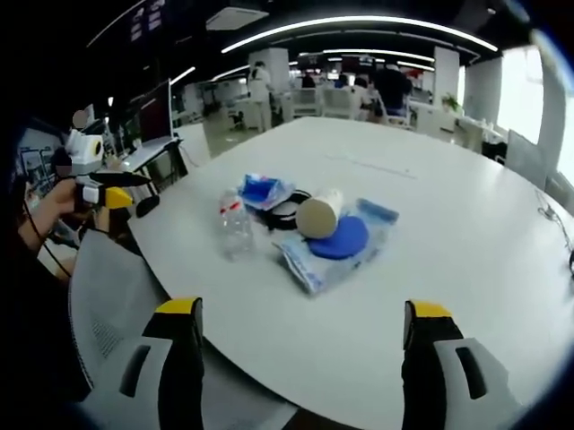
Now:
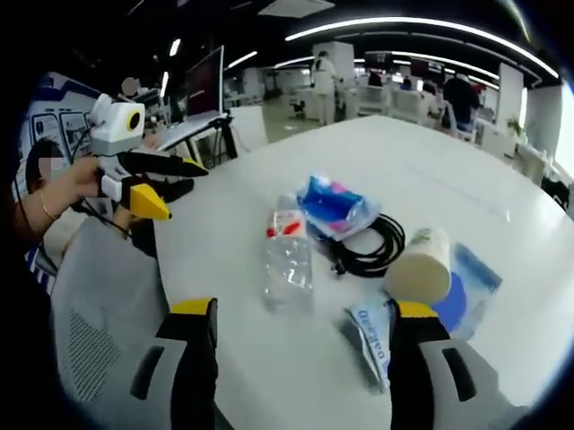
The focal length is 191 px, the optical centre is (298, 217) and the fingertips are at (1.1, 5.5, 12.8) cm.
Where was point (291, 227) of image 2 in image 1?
[234, 205]
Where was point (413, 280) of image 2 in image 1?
[312, 218]
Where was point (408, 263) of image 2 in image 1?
[304, 208]
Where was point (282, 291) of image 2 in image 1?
[234, 244]
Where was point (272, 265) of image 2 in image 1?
[224, 234]
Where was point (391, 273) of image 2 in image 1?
[297, 218]
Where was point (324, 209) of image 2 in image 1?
[258, 195]
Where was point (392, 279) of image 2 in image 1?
[299, 221]
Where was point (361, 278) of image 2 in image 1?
[285, 230]
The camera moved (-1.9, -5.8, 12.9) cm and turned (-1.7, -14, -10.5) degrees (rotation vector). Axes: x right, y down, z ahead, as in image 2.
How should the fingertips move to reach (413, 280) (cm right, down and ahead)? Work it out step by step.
Match in image 1: (312, 218)
Lens distortion: too large to triangulate
Depth by eye ≈ 15.2 cm
Right of the camera ≈ 11.1 cm
Down from the camera ≈ 6.1 cm
Offset = (right, down, depth) - fingertips = (11.1, 6.1, 15.2) - (1.1, 5.5, 12.8) = (10.0, 0.6, 2.4) cm
Would the fingertips close on that exact spot? no
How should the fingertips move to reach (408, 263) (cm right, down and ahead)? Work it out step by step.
Match in image 1: (304, 208)
Lens distortion: too large to triangulate
Depth by eye ≈ 15.2 cm
Right of the camera ≈ 10.2 cm
Down from the camera ≈ 4.3 cm
Offset = (right, down, depth) - fingertips = (10.2, 4.3, 15.2) - (1.1, 5.5, 12.8) = (9.1, -1.2, 2.4) cm
Would the fingertips close on that exact spot? no
